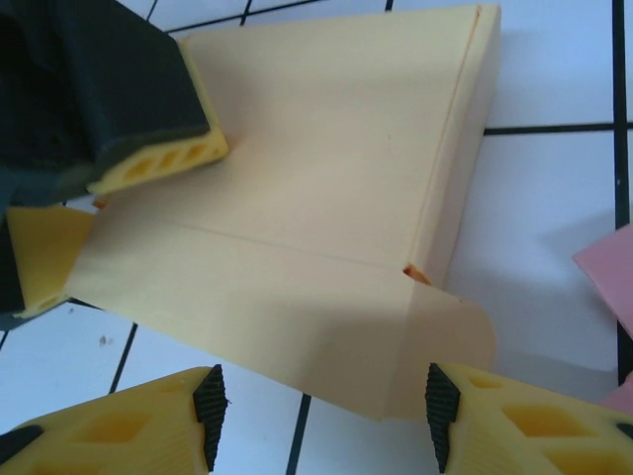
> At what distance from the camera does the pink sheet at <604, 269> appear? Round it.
11 cm
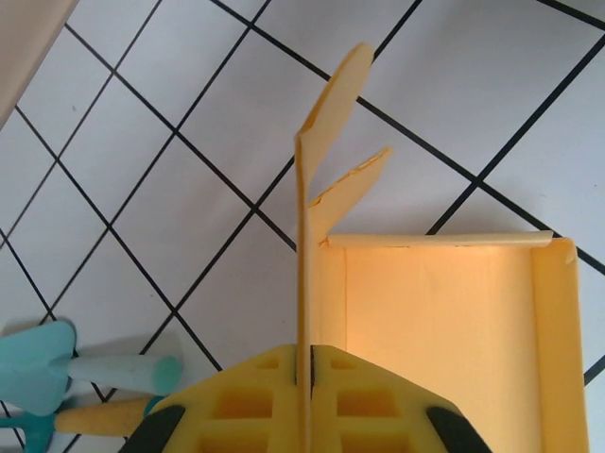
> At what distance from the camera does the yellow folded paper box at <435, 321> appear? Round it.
20 cm
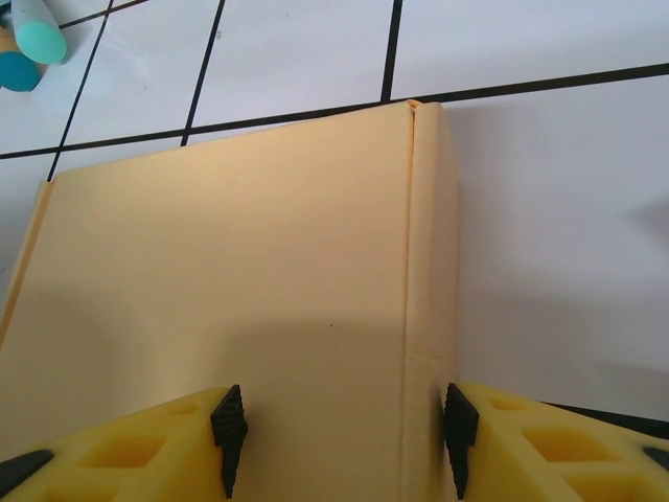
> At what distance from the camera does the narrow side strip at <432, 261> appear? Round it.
10 cm
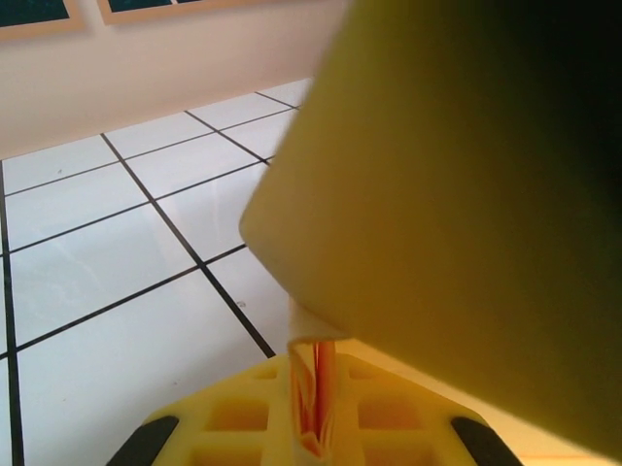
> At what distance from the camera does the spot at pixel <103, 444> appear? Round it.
15 cm
